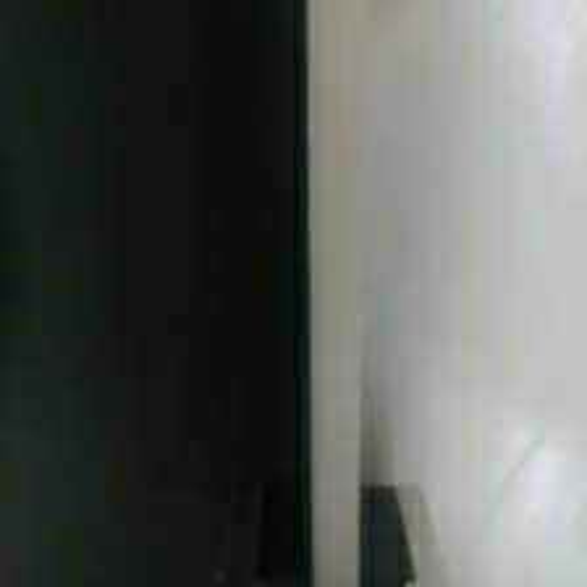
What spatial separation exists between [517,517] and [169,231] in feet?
0.289

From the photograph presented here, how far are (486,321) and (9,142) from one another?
10.7 centimetres

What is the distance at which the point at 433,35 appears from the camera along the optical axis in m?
0.091

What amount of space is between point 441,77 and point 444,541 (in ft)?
0.215

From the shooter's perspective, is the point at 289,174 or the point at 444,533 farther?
the point at 444,533

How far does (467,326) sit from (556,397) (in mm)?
20

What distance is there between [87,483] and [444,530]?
0.087 m

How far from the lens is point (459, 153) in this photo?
0.311ft

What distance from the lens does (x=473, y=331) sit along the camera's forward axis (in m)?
0.101

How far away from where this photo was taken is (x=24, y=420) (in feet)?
0.306

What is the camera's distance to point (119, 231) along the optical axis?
0.086 m

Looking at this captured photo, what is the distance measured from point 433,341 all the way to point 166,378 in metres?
0.063

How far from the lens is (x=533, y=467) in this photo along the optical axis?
0.097 metres

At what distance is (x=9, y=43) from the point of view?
3.17 inches

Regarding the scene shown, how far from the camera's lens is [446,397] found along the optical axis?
0.338ft

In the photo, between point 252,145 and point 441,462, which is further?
point 441,462

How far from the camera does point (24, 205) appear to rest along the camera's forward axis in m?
0.086

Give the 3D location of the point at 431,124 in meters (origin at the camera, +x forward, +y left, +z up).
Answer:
(0.094, -0.030, 0.021)

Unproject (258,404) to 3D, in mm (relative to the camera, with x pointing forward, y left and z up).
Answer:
(91, 9, -14)

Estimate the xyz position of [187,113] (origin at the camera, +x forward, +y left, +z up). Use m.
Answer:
(0.082, 0.022, 0.019)
